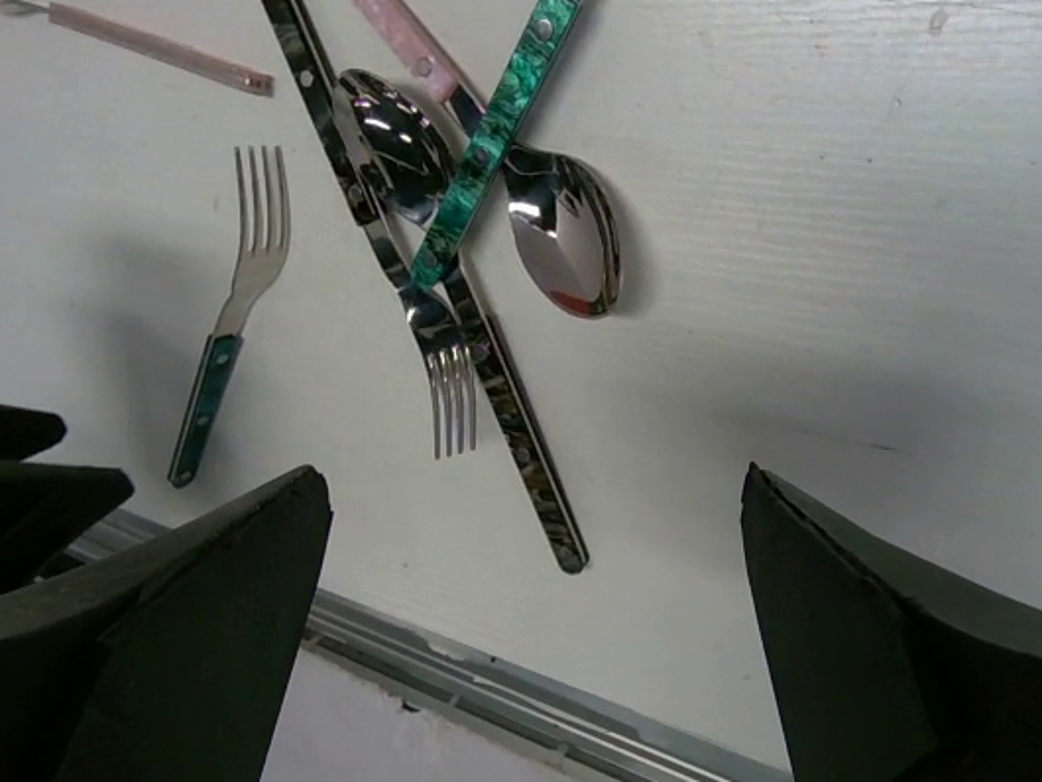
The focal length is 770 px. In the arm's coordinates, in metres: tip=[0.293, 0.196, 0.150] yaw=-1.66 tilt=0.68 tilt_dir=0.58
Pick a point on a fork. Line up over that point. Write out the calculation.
Fork: pixel (262, 234)
Where the gripper would land: (727, 319)
Gap right in the image ≈ -0.212 m
Gap up in the image ≈ 0.013 m
Image right, in the arm's axes = (cos(yaw), sin(yaw)) = (cos(-1.66), sin(-1.66)) = (-0.089, -0.996)
Image up, in the arm's axes = (-sin(yaw), cos(yaw)) = (0.996, -0.089)
Move = gap right * image right + gap up * image up = -0.212 * (-0.089, -0.996) + 0.013 * (0.996, -0.089) = (0.032, 0.210) m
New position = tip + move = (0.293, 0.196) + (0.032, 0.210) = (0.325, 0.406) m
Length of the move = sqrt(0.032^2 + 0.210^2) = 0.212 m
Already lined up (within 0.02 m)? 0.212 >= 0.02, so no
